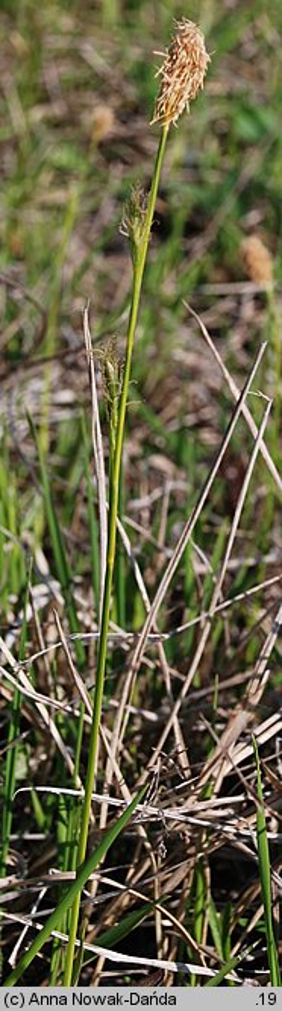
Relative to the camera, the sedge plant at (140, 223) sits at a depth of 40.5 cm.
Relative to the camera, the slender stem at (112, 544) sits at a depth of 42.6 cm.
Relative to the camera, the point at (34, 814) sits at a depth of 56.0 cm.
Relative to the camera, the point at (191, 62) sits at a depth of 40.2 cm.
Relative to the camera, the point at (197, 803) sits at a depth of 51.8 cm.
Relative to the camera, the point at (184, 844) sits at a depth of 53.2 cm.
